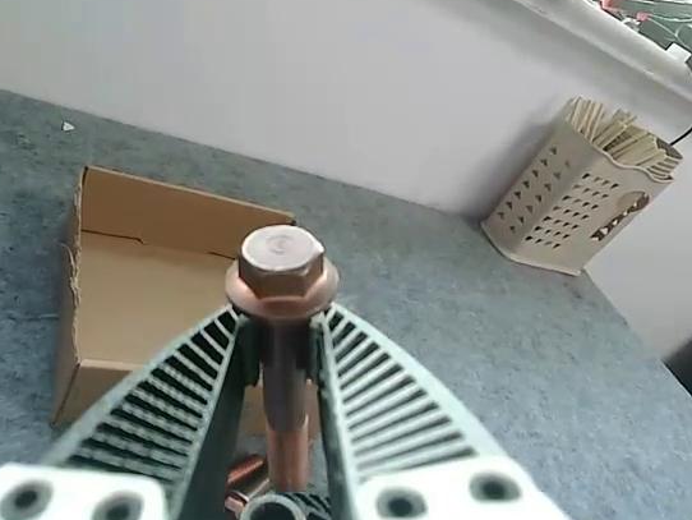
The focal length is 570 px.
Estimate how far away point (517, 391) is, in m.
0.491
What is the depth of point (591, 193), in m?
0.638
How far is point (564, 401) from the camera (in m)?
0.513
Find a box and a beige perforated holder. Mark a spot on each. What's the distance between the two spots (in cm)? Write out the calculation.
Box: pixel (151, 245), depth ≈ 41.0 cm
Beige perforated holder: pixel (573, 199), depth ≈ 63.8 cm
Offset across the image ≈ 41.6 cm
Depth offset = 63.8 − 41.0 = 22.8 cm
Distance = √(offset across the image² + depth offset²) = √(41.6² + 22.8²) = 47.4 cm
